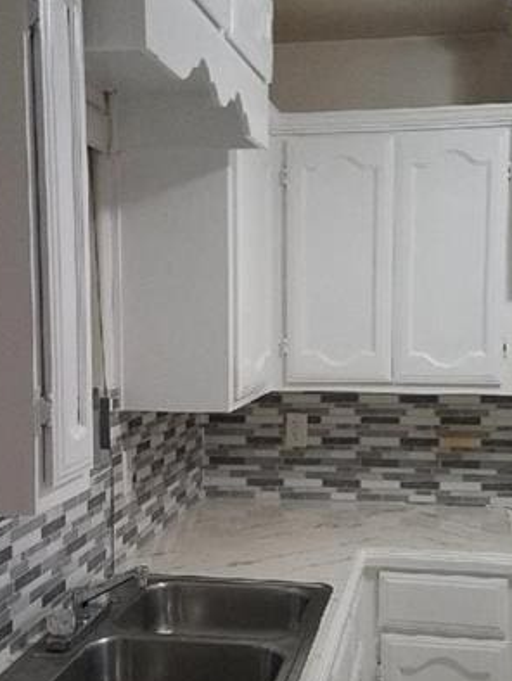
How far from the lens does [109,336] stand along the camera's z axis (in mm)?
2059

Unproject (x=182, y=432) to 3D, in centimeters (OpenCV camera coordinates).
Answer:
(-23, 30, 285)

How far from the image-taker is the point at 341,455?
9.69ft

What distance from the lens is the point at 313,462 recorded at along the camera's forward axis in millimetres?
2973

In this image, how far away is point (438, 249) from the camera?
8.47 ft

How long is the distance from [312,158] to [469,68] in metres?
0.67

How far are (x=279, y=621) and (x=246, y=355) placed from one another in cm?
66

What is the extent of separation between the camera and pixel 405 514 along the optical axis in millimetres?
2772

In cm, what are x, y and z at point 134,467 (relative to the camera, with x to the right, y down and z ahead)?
(-33, 35, 242)

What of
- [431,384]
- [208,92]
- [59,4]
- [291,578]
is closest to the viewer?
[59,4]

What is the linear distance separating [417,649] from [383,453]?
2.45 feet

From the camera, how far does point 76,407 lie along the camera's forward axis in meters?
1.32

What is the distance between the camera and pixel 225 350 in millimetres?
2041

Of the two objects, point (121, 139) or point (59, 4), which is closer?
point (59, 4)

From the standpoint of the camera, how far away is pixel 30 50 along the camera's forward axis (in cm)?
119

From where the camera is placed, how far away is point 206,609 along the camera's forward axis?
85.0 inches

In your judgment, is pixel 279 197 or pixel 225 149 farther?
pixel 279 197

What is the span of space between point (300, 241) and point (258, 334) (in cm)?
41

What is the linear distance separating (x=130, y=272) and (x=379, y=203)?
35.0 inches

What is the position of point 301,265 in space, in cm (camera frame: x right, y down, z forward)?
(14, -23, 267)

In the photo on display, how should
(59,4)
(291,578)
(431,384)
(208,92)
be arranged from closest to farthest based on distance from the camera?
(59,4), (208,92), (291,578), (431,384)

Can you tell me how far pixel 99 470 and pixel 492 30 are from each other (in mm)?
1866

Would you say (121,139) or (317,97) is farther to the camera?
(317,97)
